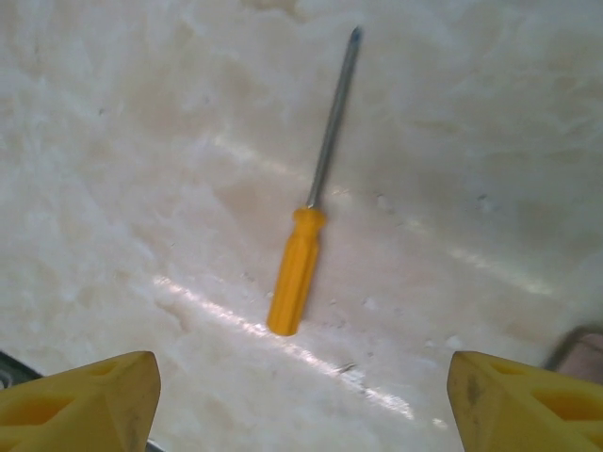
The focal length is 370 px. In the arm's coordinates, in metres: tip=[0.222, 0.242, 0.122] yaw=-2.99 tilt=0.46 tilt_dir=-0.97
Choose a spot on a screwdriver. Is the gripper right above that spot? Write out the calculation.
Screwdriver: at (297, 275)
Where the gripper would land: (346, 286)
Error right in the image ≈ -0.024 m
Error up in the image ≈ 0.009 m
Image right, in the arm's axes = (cos(yaw), sin(yaw)) = (cos(-2.99), sin(-2.99)) = (-0.989, -0.151)
Image up, in the arm's axes = (-sin(yaw), cos(yaw)) = (0.151, -0.989)
Move = error right × image right + error up × image up = -0.024 × (-0.989, -0.151) + 0.009 × (0.151, -0.989) = (0.025, -0.005) m
Goal = tip + move = (0.222, 0.242) + (0.025, -0.005) = (0.247, 0.237) m
Length of the move = √(0.025² + (-0.005)²) = 0.025 m
Lined up (within 0.02 m)? 0.025 ≥ 0.02, so no
